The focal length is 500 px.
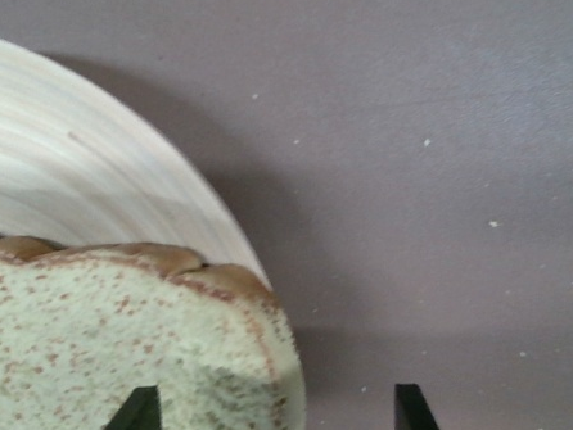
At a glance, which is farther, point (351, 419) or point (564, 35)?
point (351, 419)

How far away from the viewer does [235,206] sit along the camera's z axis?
214 millimetres

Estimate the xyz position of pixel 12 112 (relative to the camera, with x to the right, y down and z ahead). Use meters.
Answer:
(-0.098, -0.037, 0.183)

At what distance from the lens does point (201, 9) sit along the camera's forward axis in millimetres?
205

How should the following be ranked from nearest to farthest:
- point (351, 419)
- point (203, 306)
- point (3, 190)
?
point (203, 306)
point (3, 190)
point (351, 419)

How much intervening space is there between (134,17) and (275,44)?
0.194 ft

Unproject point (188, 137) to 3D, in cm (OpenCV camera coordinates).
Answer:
(-4.1, -3.2, 21.2)

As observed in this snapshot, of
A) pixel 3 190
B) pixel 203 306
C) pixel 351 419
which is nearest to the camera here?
pixel 203 306

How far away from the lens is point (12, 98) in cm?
18.1

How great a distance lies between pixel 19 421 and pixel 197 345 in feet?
0.270

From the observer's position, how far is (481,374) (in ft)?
0.707

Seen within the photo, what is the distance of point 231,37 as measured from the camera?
0.205 meters

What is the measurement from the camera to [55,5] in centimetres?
20.9

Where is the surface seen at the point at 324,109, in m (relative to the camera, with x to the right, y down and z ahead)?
(0.016, -0.044, 0.206)

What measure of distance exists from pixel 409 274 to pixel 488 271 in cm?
3.4

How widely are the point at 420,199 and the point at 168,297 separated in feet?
0.360

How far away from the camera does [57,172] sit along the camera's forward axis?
18.8 cm

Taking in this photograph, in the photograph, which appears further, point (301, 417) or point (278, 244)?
point (278, 244)

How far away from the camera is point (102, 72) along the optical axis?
0.693 feet

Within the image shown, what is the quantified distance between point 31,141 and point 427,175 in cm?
15.4

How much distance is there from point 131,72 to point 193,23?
3.3 centimetres

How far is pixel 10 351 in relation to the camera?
0.187m

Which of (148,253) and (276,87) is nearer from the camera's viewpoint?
(148,253)
